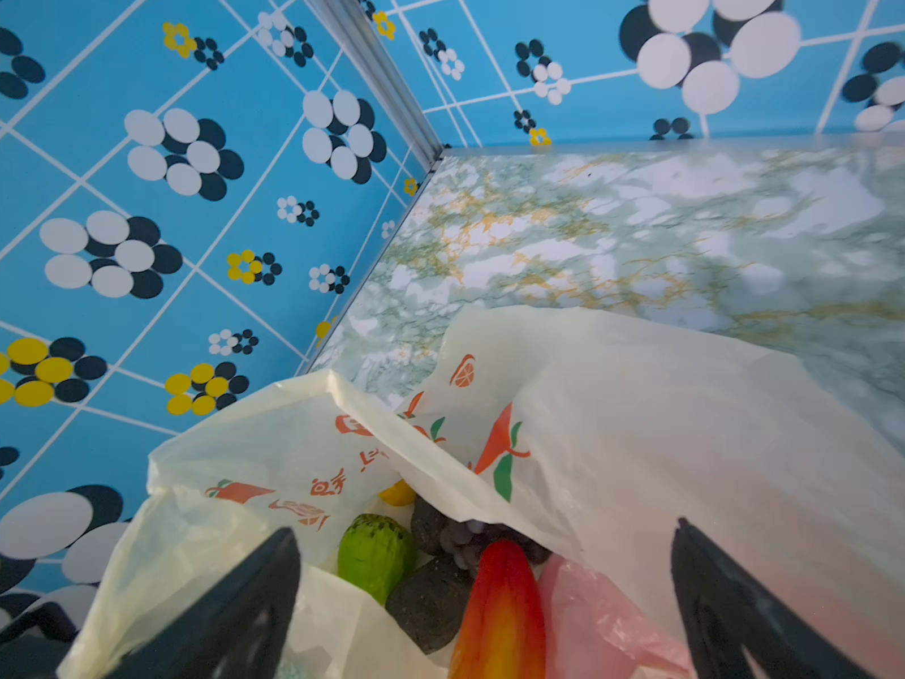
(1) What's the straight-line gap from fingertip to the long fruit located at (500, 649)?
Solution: About 140 mm.
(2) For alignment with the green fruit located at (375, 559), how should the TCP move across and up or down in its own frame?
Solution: Left: 88 mm and down: 217 mm.
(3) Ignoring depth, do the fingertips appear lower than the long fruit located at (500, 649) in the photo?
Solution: No.
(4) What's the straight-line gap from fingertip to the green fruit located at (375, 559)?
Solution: About 274 mm.
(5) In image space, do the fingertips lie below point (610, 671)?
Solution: No.
